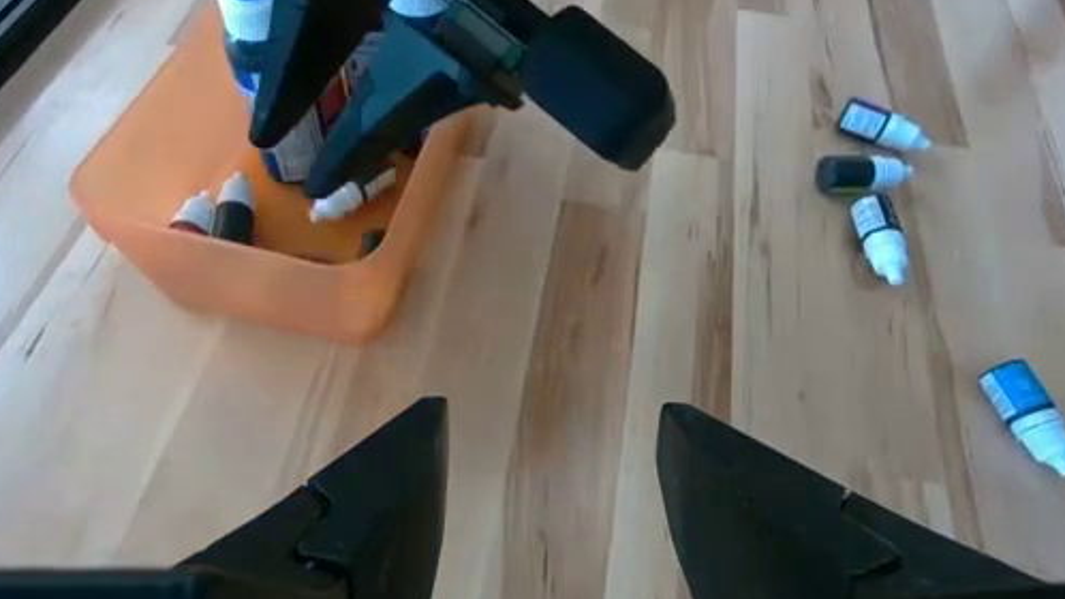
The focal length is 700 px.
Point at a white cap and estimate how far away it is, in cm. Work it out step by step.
Pixel: (1042, 435)
Edges: (1032, 415), (1059, 473)
Apparent span = √((1059 − 1032)² + (473 − 415)²) = 64 px
Actual span ≈ 2.4 cm
Distance from the camera = focal length × actual span / apparent span = 700 × 2.4 / 64 = 26.2 cm
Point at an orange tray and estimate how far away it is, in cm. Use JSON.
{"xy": [296, 285], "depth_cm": 26.5}
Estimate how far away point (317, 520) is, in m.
0.066
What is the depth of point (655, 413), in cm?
29.2
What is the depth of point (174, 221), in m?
0.315
